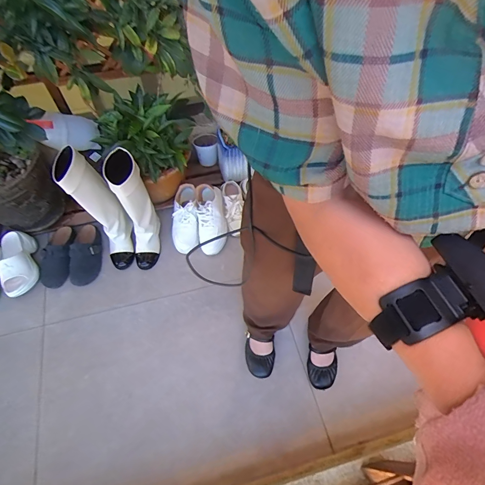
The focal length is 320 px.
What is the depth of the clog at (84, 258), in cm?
120.7
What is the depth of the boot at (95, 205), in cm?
109.3
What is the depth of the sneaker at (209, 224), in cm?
125.2
